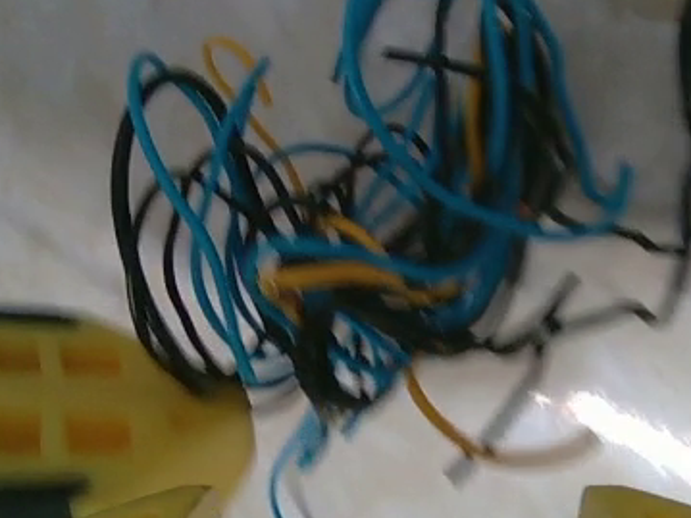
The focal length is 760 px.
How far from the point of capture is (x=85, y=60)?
233 millimetres

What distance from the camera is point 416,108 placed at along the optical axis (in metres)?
0.158

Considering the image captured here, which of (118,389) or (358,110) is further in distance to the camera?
(358,110)

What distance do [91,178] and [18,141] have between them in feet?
0.146

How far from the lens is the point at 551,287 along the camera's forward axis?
0.479 feet

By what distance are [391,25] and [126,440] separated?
0.319 ft

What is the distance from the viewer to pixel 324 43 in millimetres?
172

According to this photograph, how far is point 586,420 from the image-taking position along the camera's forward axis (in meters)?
0.146

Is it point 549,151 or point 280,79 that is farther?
point 280,79

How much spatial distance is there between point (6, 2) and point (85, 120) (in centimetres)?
5.7

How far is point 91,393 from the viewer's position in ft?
0.422

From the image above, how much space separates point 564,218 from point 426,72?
42 mm

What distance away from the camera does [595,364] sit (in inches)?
5.62

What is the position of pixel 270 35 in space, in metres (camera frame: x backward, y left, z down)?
(-0.182, 0.018, -0.054)

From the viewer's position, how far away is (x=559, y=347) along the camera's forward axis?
0.147 meters

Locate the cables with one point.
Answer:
(378,230)

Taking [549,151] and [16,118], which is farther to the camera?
[16,118]

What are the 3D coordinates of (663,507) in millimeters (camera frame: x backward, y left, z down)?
(-80, -34, 27)
